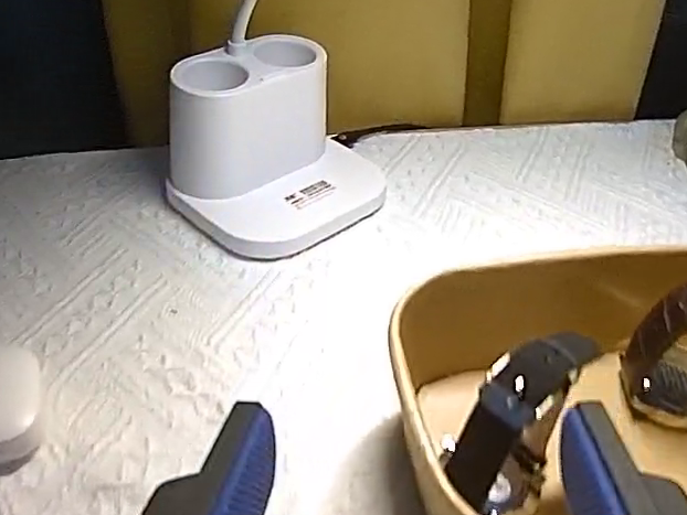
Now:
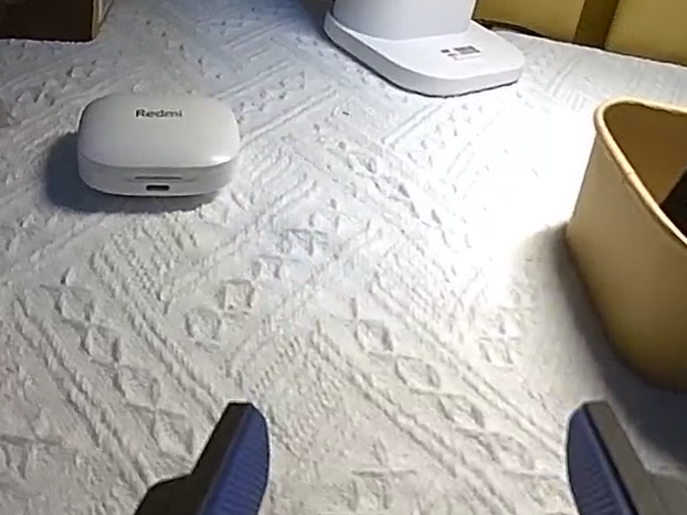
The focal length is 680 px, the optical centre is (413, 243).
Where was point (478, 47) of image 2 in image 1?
[331, 180]
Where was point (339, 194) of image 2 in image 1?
[153, 429]
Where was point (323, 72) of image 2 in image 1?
[157, 256]
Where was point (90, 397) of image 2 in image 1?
out of view
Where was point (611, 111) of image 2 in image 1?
[414, 305]
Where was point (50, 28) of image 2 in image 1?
out of view
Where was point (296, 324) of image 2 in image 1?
out of view
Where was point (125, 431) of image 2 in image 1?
out of view
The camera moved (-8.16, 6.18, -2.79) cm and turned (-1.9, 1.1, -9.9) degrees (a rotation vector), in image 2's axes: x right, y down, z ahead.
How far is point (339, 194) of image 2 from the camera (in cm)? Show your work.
Match in image 1: (153, 429)
Lens distortion: too large to triangulate
Depth by eye ≈ 25.8 cm
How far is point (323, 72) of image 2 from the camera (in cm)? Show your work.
Match in image 1: (157, 256)
Lens distortion: too large to triangulate
Depth by eye ≈ 33.6 cm
